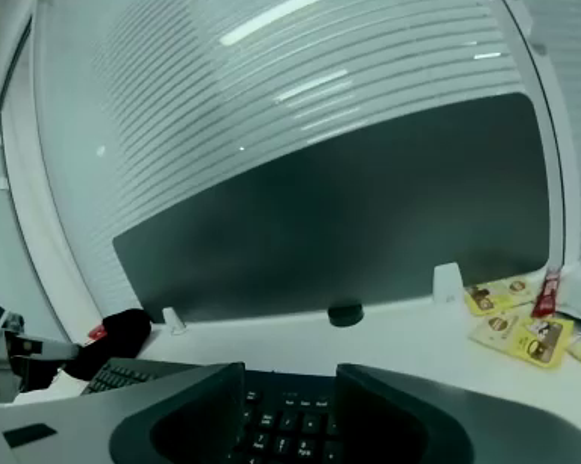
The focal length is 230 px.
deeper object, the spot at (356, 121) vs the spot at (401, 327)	the spot at (356, 121)
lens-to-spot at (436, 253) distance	25 cm
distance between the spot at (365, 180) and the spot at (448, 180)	10 cm
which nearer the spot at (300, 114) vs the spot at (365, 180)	the spot at (365, 180)
